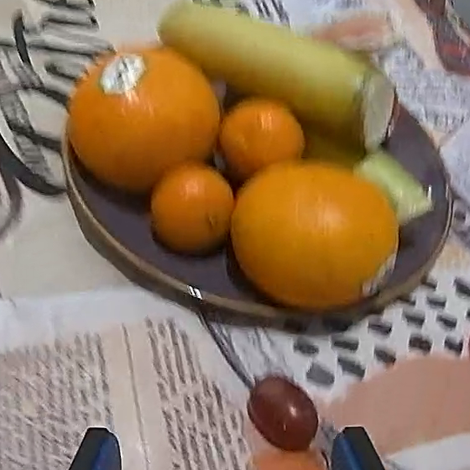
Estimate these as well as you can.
**Question:** open gripper how much for the big stickered orange at [313, 231], in meters?
**Answer:** 0.059 m.

**Question:** How much distance separates the camera from the big stickered orange at [313, 231], in meters?
**Answer:** 0.169 m.

**Question:** How far is it from the big stickered orange at [313, 231] over to the biggest orange at [145, 114], in meters?
**Answer:** 0.078 m.

